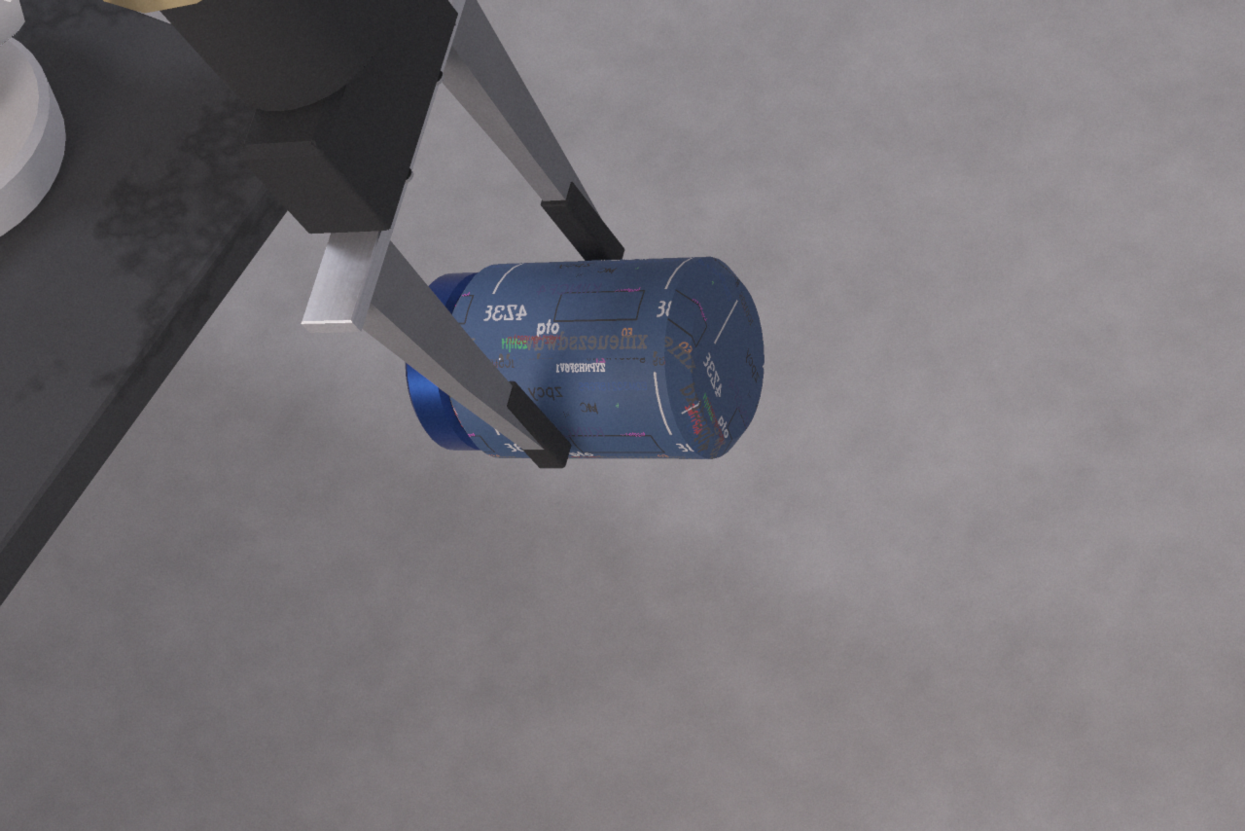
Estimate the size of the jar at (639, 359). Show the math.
Real size: about 8.7 cm
Edges: (494, 365), (763, 355)
Size in pixels = sqrt((763 - 494)^2 + (365 - 355)^2) = 269 px
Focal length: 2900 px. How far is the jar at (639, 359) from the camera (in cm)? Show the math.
Distance = focal length * real size / size in pixels = 2900 * 8.7 / 269 = 93.8 cm
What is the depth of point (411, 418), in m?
2.115
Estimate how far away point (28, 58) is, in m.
1.370
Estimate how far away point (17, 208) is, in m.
1.349
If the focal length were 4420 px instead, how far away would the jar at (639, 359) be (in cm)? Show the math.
Distance = focal length * real size / size in pixels = 4420 * 8.7 / 269 = 143.0 cm
